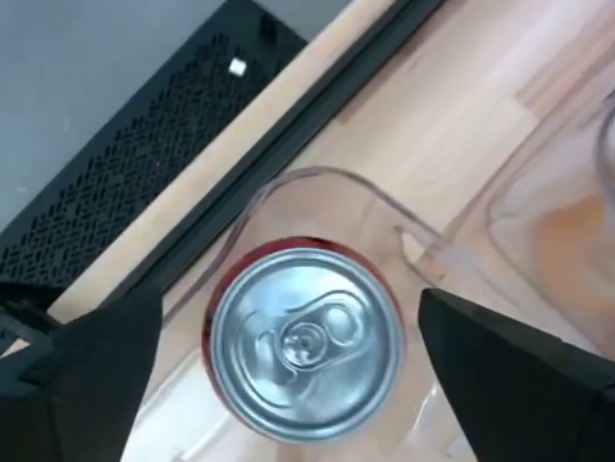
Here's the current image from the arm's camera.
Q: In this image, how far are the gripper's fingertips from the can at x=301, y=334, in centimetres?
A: Distance is 0.7 cm.
